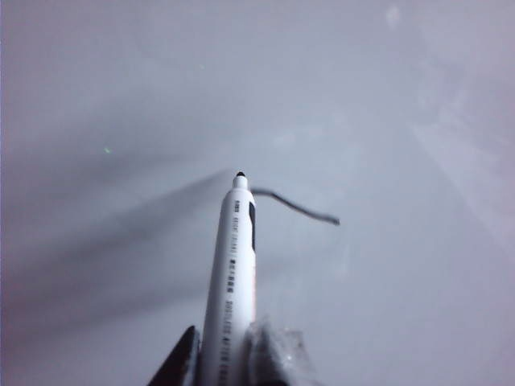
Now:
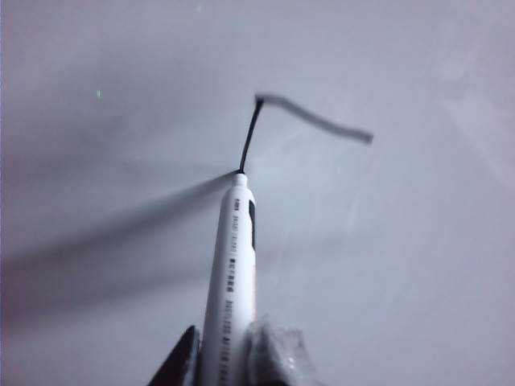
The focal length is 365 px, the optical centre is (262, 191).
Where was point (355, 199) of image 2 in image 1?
[332, 267]
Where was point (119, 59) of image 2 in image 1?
[152, 163]
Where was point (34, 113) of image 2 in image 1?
[80, 199]
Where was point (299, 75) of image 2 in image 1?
[286, 177]
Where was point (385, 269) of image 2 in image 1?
[360, 323]
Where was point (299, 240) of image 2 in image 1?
[290, 298]
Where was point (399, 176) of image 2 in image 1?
[365, 250]
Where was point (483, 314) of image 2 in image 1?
[443, 361]
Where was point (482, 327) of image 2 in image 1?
[444, 372]
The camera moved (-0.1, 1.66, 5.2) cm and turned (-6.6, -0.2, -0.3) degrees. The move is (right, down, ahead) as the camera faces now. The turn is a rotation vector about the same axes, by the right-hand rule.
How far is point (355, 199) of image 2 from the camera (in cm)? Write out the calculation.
Same point in image 1: (332, 267)
Lens distortion: small
Without the rotation = (332, 267) rotated by (6.6, 0.2, 0.3) degrees = (332, 224)
Parallax in y = 224 - 199 = 25 px
Pixels from centre = 224 - 191 = 33 px
Depth = (focal length * move down - pixels from centre * move ahead) / parallax = (365 * 1.66 - 33 * 5.2) / 25 = (605.9 - 171.6) / 25 = 434.3 / 25 = 17.4 cm
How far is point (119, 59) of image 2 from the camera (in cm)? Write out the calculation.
Same point in image 1: (152, 163)
Lens distortion: small
Without the rotation = (152, 163) rotated by (6.6, 0.2, 0.3) degrees = (152, 120)
Parallax in y = 120 - 59 = 61 px
Pixels from centre = 120 - 191 = -71 px
Depth = (focal length * move down - pixels from centre * move ahead) / parallax = (365 * 1.66 - (-71) * 5.2) / 61 = (605.9 - (-369.2)) / 61 = 975.1 / 61 = 16.0 cm
